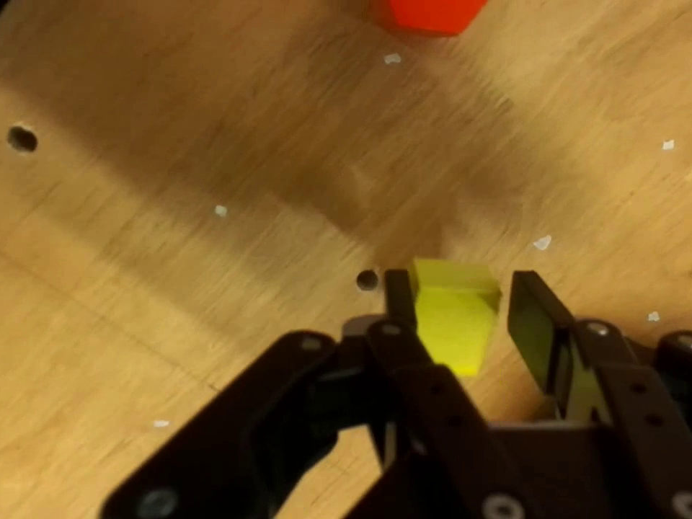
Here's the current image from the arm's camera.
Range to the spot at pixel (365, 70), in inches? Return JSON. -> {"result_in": 7.4}
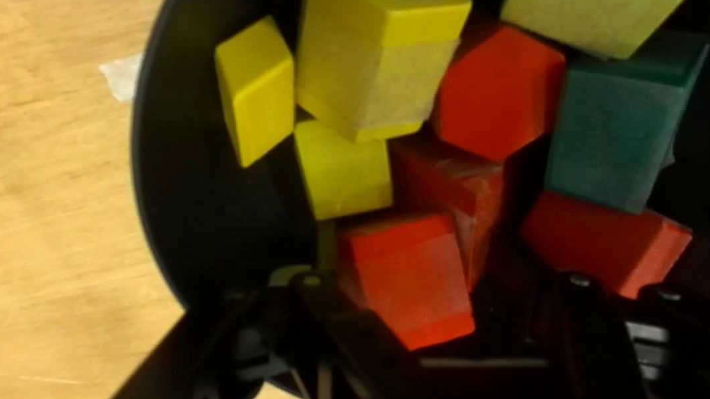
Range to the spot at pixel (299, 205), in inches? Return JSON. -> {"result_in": 6.9}
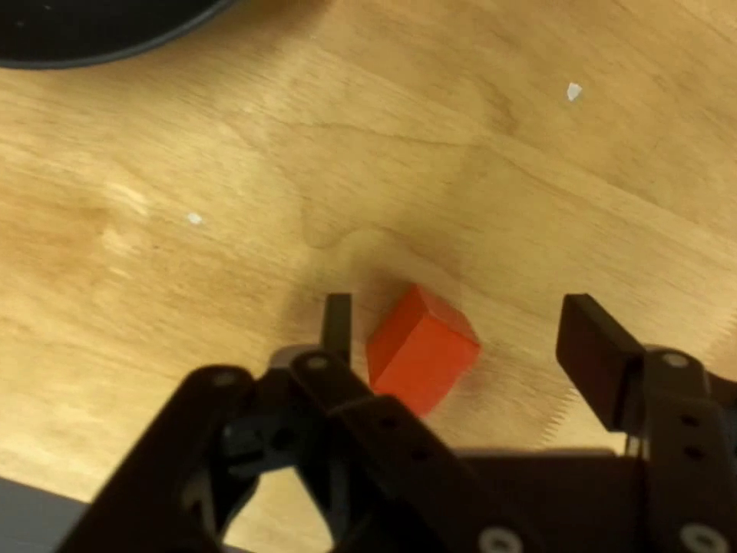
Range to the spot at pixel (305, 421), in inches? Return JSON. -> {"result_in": 4.4}
